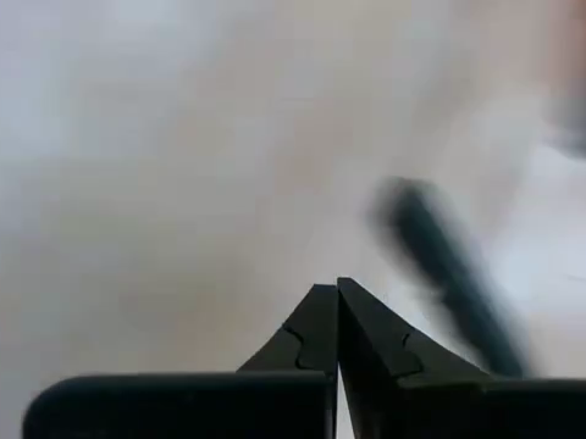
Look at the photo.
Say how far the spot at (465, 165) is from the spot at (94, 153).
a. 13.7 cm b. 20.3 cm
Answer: a. 13.7 cm
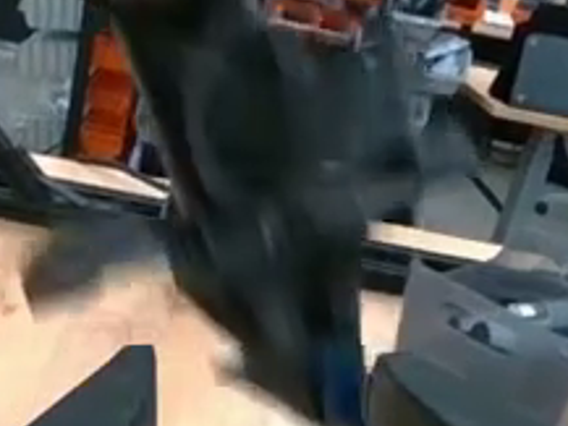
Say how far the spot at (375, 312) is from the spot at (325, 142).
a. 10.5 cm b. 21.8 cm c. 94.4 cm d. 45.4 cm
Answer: d. 45.4 cm
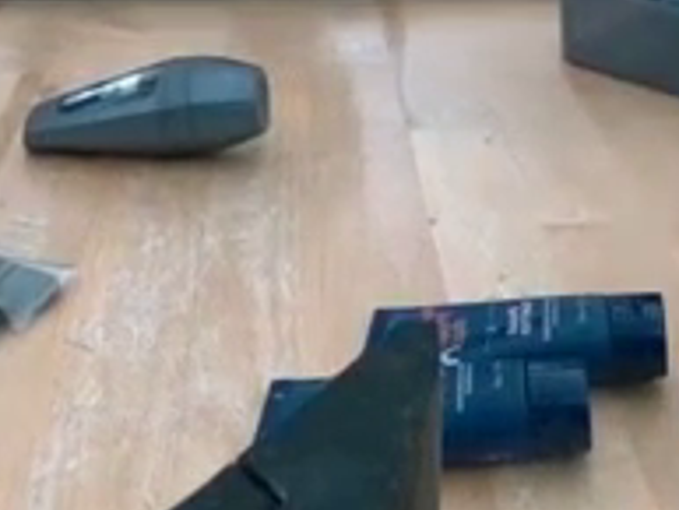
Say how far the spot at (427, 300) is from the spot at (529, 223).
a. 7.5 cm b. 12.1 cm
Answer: a. 7.5 cm
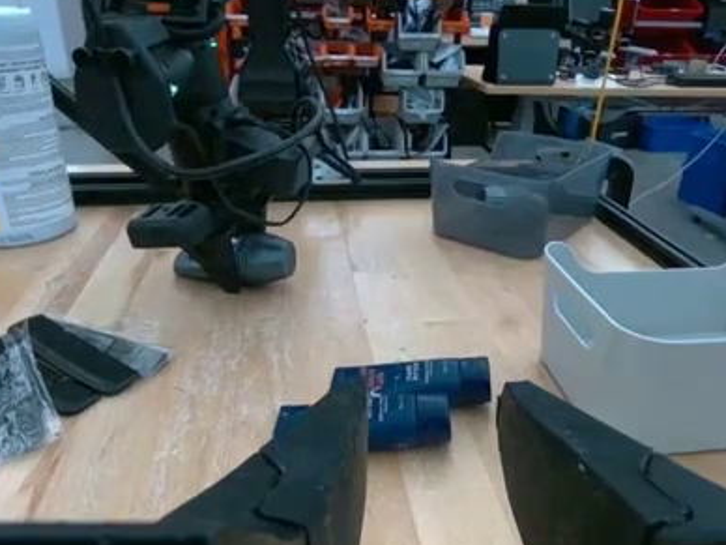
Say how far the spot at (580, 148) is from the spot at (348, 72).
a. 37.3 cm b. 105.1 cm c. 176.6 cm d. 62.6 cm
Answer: c. 176.6 cm
